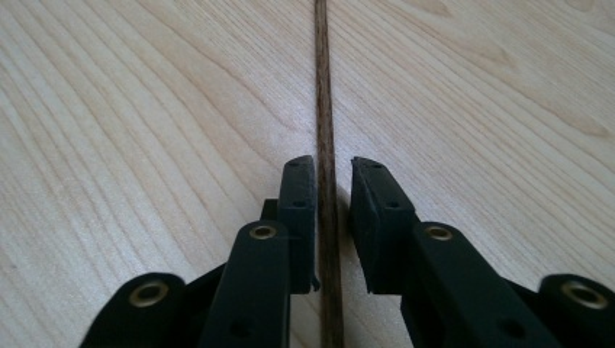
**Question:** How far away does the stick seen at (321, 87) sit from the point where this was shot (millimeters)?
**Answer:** 128 mm

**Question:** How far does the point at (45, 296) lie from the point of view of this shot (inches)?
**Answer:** 4 in

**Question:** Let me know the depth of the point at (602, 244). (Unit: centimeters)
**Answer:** 11 cm

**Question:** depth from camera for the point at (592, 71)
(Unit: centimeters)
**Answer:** 14 cm

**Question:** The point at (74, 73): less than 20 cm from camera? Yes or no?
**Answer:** yes

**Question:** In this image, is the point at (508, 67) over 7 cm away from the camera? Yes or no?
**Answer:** yes

